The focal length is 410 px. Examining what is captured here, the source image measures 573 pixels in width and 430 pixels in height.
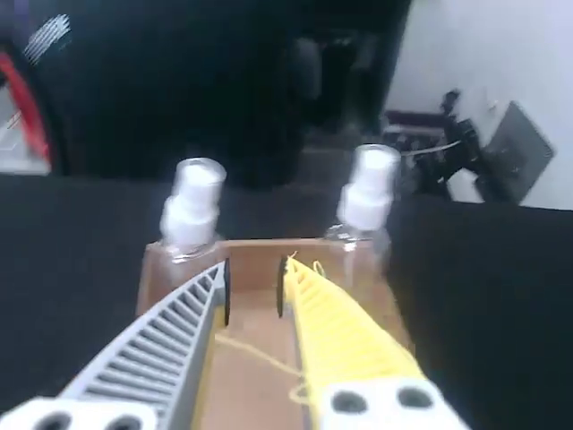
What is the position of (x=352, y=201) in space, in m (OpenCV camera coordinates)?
(0.044, -0.005, 0.232)

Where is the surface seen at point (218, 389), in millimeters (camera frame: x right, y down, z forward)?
(-38, 117, 266)

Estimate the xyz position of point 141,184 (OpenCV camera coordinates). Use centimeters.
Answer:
(-13.6, -2.5, 41.3)

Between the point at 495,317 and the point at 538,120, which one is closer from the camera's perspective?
the point at 495,317

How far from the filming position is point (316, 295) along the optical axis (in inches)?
4.21

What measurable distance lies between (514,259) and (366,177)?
233 millimetres

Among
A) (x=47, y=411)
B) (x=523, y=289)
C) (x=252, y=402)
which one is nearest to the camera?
(x=47, y=411)

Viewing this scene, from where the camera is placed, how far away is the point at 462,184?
135.7cm

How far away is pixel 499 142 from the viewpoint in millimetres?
1314

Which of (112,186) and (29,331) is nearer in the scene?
(29,331)

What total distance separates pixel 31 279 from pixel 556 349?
40.6 cm

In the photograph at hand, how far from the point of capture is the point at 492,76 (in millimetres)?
1390

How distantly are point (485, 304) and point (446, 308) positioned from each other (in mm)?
35

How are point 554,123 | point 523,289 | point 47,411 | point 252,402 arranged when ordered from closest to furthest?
point 47,411 < point 252,402 < point 523,289 < point 554,123

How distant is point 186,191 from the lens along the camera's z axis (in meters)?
0.192

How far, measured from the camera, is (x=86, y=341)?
0.287 meters

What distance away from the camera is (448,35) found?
1.564 m

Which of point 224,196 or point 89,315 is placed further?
point 224,196

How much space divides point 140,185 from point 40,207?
0.296ft

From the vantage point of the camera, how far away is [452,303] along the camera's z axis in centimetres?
33.1

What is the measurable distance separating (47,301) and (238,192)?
0.191 m

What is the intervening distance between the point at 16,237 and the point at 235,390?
0.772 ft

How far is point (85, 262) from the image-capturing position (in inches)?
13.29
